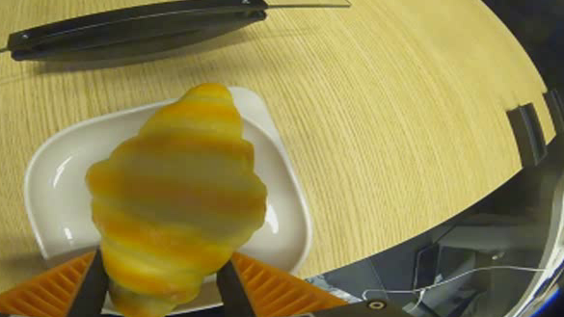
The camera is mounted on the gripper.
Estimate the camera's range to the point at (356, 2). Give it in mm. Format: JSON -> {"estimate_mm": 247}
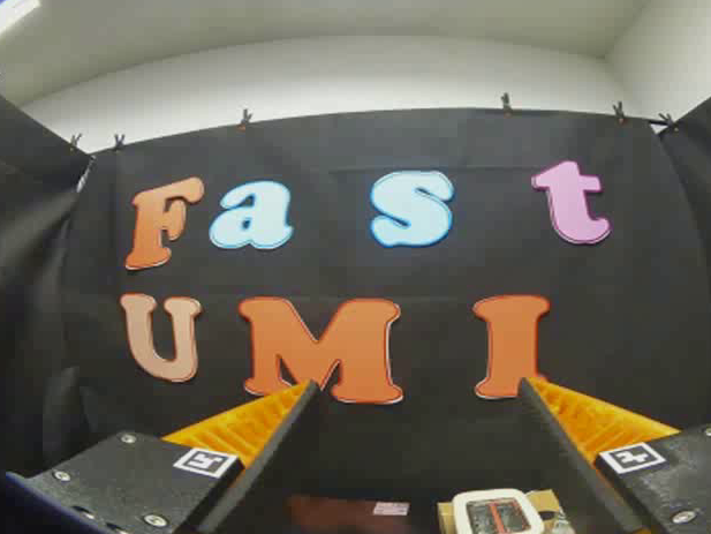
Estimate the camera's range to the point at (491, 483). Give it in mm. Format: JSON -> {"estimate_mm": 693}
